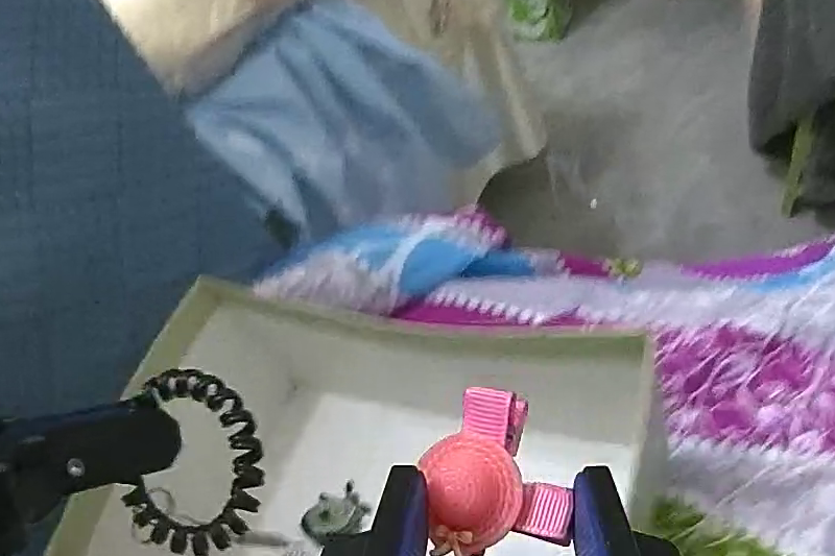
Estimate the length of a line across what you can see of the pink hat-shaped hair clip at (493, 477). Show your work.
Actual size ~ 3.1 cm
Edge pixels: (480, 388), (503, 536)
Size in the image = sqrt((503 - 480)**2 + (536 - 388)**2) = 150 px
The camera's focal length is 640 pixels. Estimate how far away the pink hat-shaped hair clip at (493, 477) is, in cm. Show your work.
Distance from the camera = focal length * actual size / size in the image = 640 * 3.1 / 150 = 13.2 cm
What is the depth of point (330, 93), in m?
0.526
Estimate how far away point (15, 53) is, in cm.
25.6
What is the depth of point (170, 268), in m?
0.375
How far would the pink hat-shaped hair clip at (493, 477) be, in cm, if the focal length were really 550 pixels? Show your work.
Distance from the camera = focal length * actual size / size in the image = 550 * 3.1 / 150 = 11.4 cm
